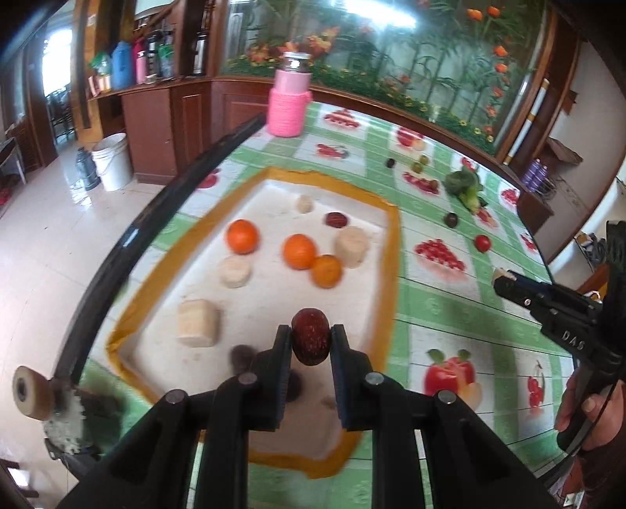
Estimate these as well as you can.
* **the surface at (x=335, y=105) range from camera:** 102.6 centimetres
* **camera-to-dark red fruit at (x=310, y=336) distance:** 11.4 centimetres
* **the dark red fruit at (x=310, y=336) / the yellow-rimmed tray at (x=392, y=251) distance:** 16.2 centimetres
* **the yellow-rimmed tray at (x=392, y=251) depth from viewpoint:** 24.1 centimetres
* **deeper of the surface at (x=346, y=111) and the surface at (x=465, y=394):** the surface at (x=346, y=111)
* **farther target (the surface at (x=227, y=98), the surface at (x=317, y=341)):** the surface at (x=227, y=98)
